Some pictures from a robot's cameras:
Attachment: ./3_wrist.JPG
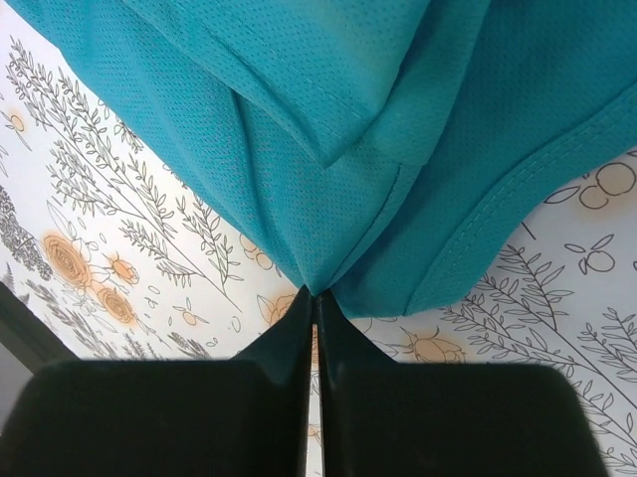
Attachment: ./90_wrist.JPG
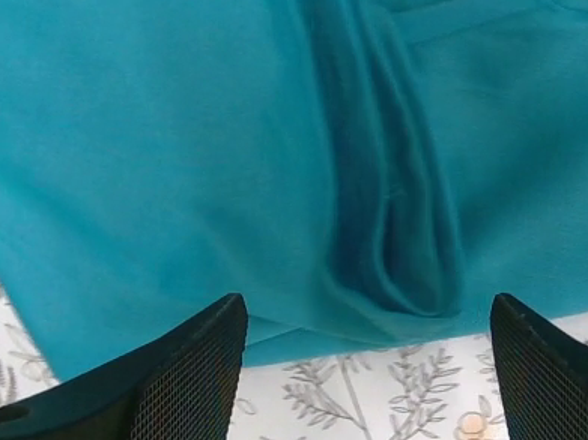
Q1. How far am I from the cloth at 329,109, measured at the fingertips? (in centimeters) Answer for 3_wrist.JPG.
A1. about 7.5 centimetres

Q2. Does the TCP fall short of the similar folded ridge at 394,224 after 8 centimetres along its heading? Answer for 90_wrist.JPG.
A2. no

